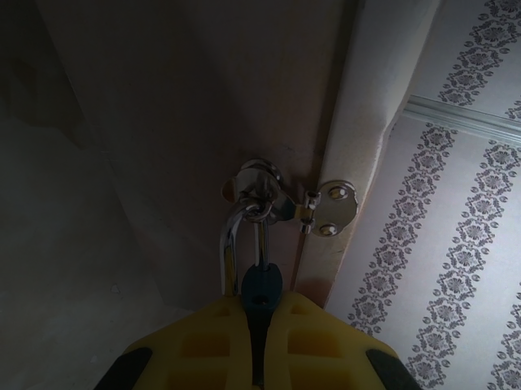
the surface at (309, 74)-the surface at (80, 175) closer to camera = surface at (309, 74)
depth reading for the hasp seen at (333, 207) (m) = 0.086
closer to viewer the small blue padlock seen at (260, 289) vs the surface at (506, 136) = small blue padlock seen at (260, 289)
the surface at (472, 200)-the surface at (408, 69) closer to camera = surface at (408, 69)
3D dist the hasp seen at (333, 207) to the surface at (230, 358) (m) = 0.046
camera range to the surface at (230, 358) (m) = 0.061
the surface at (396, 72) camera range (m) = 0.061
